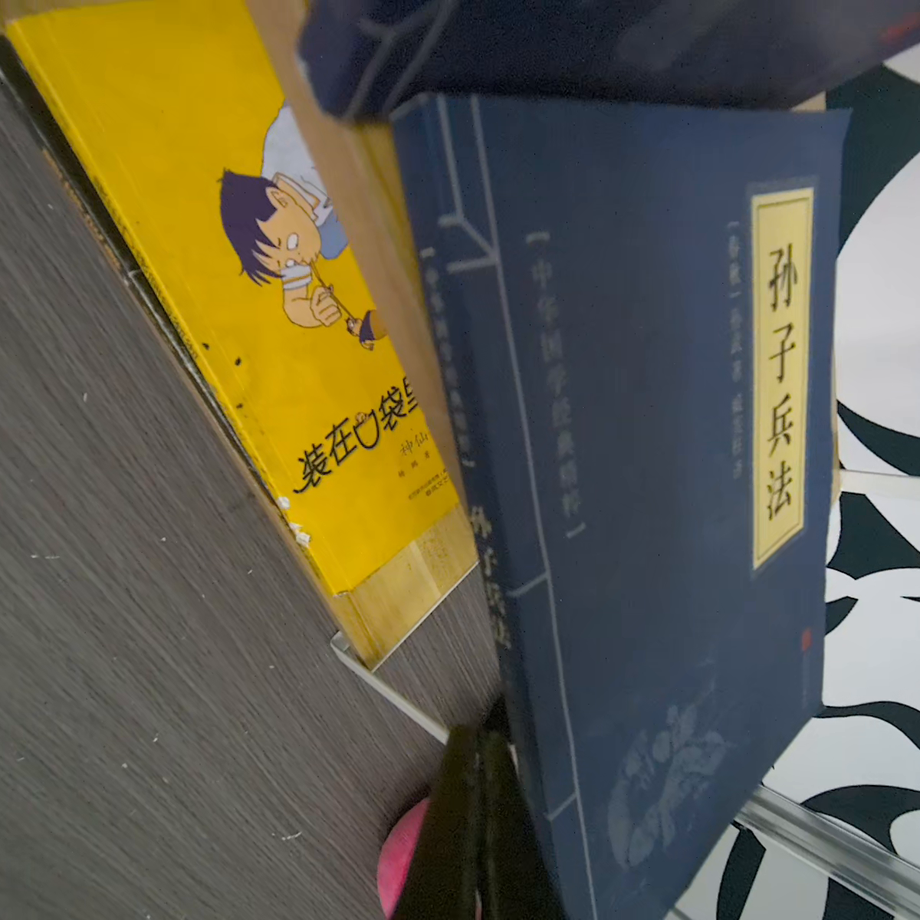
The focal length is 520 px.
Input: Give the depth of the navy book at pixel (623, 478) relative to the camera. (Unit: centimeters) Digits only.
Output: 10.0
Input: how far sideways is the navy book at pixel (623, 478) from the tool tip
(Unit: centimeters)
Output: 2.7 right
Input: In the gripper's frame of reference, is the navy book at pixel (623, 478) up or down from the jaws' axis, and how much? (Unit: centimeters)
Output: 4.0 up
